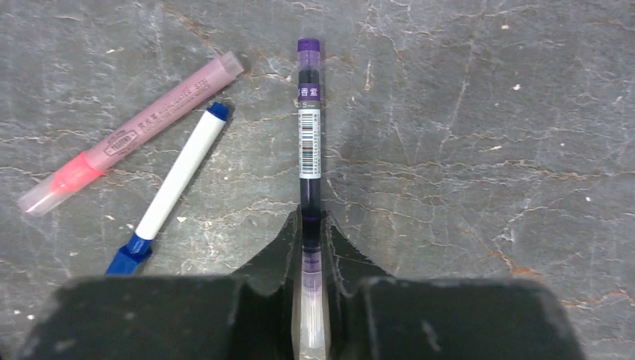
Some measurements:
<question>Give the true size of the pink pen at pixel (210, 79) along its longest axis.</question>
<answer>117 millimeters</answer>
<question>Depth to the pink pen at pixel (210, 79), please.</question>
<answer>134 millimeters</answer>
